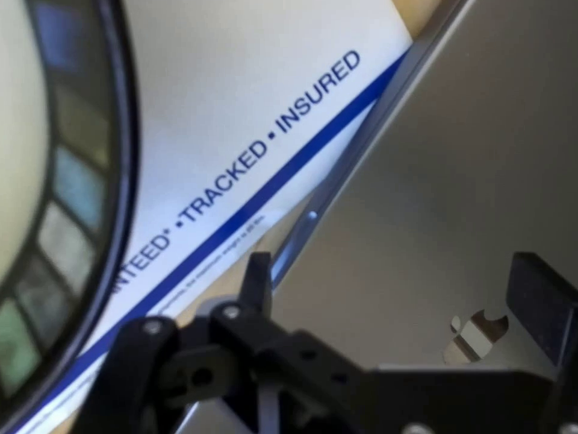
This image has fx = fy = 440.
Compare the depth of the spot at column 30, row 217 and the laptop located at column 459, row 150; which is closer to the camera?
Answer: The spot at column 30, row 217
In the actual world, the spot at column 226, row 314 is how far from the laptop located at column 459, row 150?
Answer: 4.4 in
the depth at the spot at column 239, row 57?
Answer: 5.3 in
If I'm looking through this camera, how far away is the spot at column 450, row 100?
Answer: 6.2 in
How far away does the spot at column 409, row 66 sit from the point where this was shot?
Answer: 5.9 in
